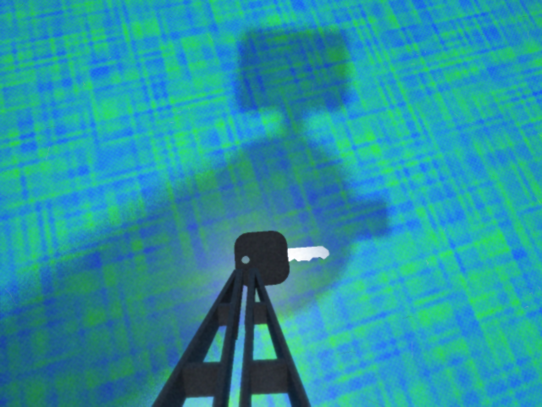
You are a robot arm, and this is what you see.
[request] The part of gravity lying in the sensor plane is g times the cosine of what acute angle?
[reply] about 75 deg
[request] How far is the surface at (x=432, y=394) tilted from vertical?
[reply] about 90 deg
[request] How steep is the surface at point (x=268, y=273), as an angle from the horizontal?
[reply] about 0 deg
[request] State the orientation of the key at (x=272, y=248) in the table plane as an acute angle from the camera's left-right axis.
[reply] about 5 deg
